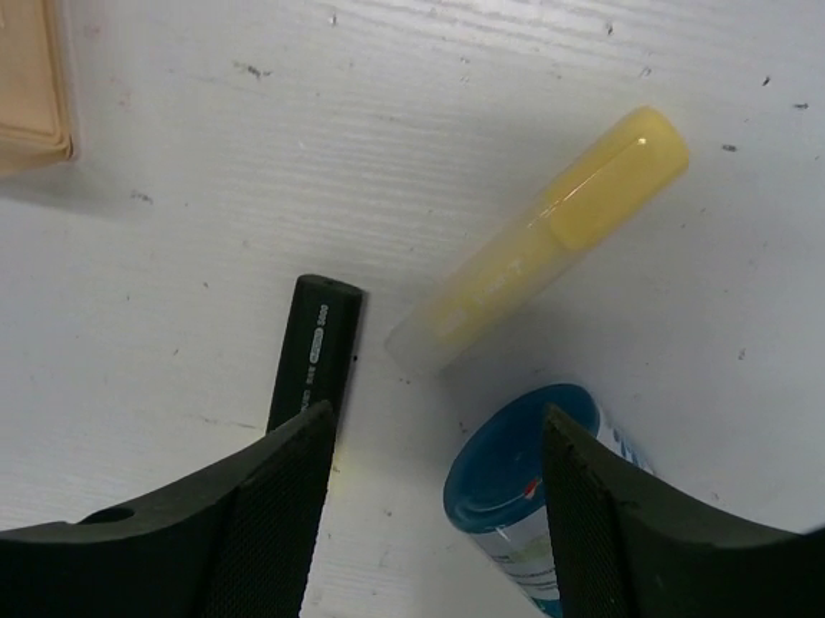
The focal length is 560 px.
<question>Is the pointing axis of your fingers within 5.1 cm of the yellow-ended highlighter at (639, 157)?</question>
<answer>no</answer>
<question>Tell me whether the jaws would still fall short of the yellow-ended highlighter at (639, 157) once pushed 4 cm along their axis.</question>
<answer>yes</answer>
